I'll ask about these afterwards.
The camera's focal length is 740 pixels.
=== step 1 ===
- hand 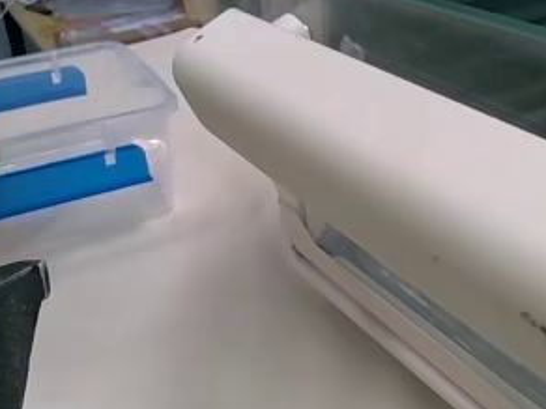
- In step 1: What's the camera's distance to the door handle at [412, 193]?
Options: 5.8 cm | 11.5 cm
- 11.5 cm
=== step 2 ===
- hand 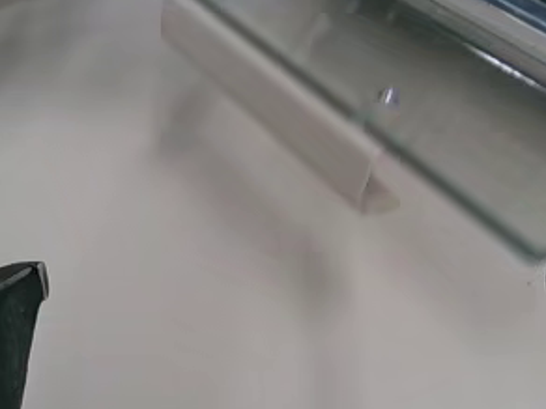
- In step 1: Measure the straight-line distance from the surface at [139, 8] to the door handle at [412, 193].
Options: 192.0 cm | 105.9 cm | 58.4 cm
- 105.9 cm
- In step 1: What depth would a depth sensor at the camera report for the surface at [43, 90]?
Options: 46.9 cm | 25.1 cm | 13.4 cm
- 46.9 cm
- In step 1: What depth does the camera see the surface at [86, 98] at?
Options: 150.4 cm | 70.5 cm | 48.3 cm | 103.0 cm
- 48.3 cm
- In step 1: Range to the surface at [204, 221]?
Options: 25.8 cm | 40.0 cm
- 40.0 cm
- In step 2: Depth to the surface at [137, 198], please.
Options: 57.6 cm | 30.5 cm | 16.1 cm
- 30.5 cm
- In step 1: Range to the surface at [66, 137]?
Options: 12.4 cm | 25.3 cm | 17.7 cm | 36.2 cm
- 36.2 cm
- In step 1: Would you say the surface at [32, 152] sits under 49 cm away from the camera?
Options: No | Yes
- Yes
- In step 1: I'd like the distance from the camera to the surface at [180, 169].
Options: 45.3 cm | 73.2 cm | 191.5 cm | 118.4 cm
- 45.3 cm
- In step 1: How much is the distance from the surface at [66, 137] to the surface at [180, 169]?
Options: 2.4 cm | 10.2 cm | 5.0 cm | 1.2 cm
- 10.2 cm
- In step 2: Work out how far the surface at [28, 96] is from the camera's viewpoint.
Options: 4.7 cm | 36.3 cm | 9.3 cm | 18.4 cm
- 36.3 cm
